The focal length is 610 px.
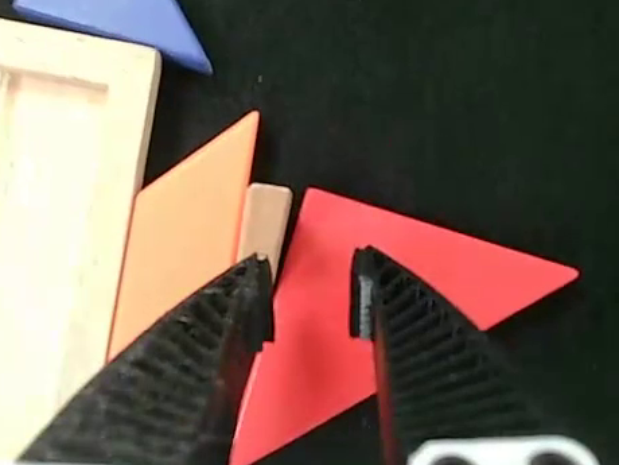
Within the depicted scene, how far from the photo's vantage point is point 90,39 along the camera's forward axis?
14.2 cm

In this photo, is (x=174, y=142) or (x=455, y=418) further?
(x=174, y=142)

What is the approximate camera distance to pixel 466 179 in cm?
15.0

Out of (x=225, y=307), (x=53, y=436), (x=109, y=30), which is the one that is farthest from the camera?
(x=109, y=30)

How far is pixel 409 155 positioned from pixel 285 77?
0.04 meters

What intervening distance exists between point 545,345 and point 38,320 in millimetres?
120

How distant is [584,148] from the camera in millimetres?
152

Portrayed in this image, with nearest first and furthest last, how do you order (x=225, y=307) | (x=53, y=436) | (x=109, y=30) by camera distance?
(x=53, y=436), (x=225, y=307), (x=109, y=30)

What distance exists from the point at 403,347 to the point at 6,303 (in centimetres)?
9.4

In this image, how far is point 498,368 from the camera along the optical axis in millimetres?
97

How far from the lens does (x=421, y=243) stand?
14.6 cm

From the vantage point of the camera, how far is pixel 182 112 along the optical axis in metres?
0.15

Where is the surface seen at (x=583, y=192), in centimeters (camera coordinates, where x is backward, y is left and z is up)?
(-15.2, -6.8, 1.0)

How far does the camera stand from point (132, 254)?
0.474ft

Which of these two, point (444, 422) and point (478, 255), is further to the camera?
point (478, 255)

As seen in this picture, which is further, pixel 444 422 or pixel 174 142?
pixel 174 142

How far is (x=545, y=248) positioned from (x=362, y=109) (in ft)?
0.19

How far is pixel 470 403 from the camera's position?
0.09 m

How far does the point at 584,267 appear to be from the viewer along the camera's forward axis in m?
0.15

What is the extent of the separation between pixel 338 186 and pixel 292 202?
0.01 meters

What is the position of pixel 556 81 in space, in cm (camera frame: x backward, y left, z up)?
(-15.3, -6.3, 3.8)

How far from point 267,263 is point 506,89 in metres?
0.08

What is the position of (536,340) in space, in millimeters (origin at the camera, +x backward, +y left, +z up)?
(-150, -55, -26)
